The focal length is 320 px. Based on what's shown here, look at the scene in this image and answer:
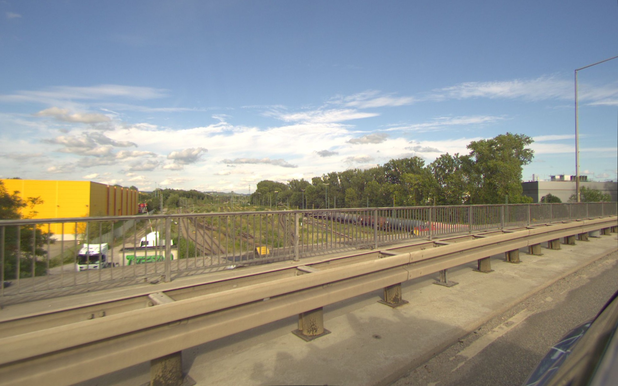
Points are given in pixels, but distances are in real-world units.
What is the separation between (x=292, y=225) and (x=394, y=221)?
3303 millimetres

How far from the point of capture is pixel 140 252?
130ft

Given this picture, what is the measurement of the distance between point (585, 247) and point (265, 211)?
26.9 ft

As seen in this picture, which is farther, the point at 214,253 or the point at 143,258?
the point at 214,253

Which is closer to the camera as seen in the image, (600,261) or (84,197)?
(600,261)

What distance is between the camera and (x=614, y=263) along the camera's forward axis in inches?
264

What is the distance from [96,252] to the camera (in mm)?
37014

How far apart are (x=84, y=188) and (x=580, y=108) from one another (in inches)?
3542

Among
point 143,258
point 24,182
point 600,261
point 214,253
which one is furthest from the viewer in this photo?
point 24,182

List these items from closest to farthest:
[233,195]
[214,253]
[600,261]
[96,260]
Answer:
[600,261] → [96,260] → [214,253] → [233,195]

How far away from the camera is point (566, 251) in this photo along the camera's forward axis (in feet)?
24.6

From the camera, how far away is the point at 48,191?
73.7 m

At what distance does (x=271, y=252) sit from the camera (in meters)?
59.3

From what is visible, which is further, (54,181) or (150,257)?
(54,181)

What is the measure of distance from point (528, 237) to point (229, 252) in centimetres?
5607

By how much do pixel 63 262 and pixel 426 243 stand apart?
176 ft

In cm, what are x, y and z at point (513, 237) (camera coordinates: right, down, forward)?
(363, 80, 555)

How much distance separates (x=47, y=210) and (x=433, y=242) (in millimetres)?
90311

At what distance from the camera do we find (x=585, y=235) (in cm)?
953

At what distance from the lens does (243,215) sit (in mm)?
5610

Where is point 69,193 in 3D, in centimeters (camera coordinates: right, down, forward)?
(-5543, 99, 7536)

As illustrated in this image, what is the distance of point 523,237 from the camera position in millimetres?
5985

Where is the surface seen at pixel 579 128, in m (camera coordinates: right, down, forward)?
(15.67, -3.32, 18.23)
